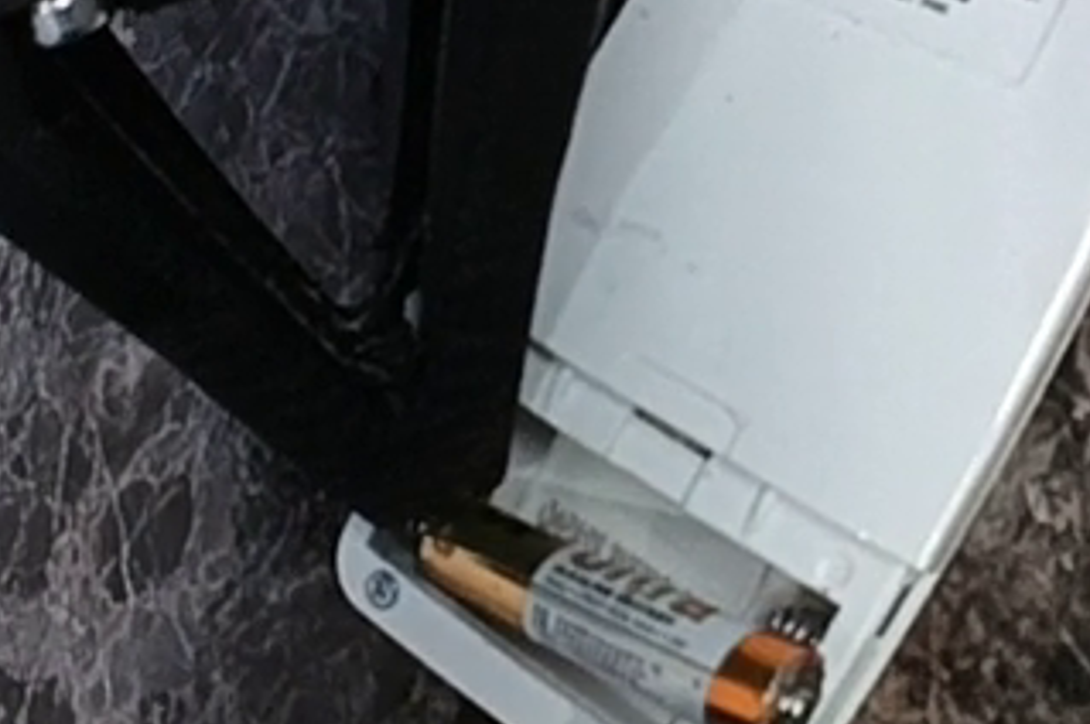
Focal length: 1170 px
How wide does the hand have to open to take the pale tan battery?
approx. 11 millimeters

